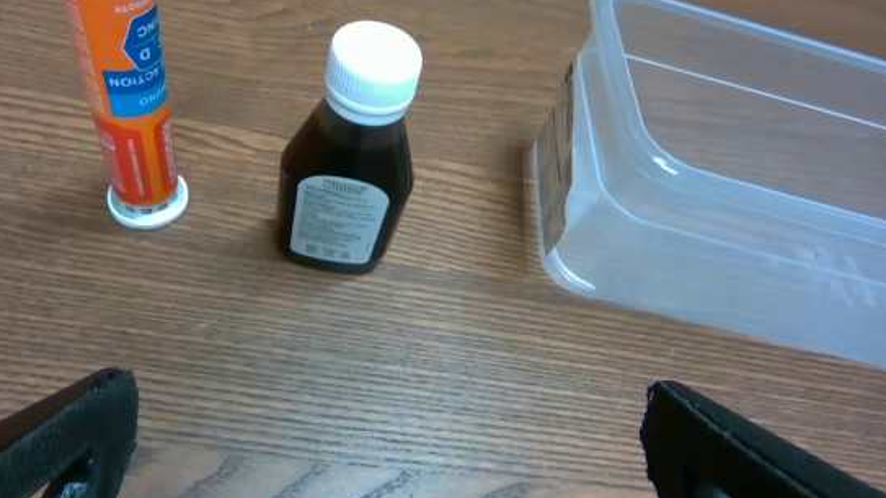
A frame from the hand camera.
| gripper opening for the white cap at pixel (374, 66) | 2.8 centimeters |
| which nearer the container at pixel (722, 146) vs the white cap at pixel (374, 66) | The white cap |
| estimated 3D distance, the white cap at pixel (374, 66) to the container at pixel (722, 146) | 26.5 centimeters |
